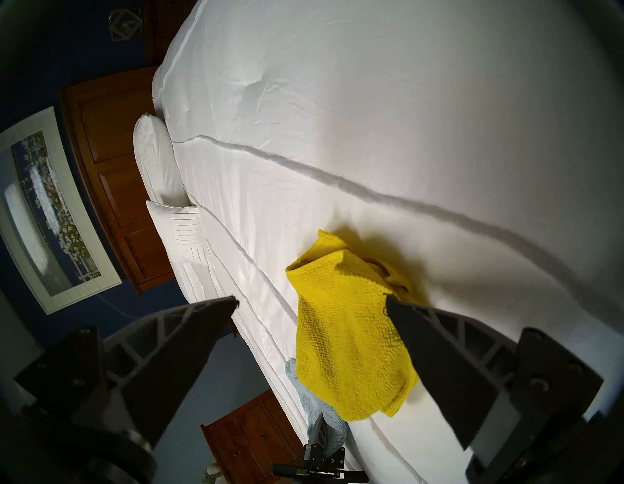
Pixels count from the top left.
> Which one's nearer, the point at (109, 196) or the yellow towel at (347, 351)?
yellow towel at (347, 351)
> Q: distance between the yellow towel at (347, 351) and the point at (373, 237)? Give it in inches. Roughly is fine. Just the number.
3
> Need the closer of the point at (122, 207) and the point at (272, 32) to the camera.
point at (272, 32)
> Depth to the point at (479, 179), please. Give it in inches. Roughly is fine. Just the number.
3
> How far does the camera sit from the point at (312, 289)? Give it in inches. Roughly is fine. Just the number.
8
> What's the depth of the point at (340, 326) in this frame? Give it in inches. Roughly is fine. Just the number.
6
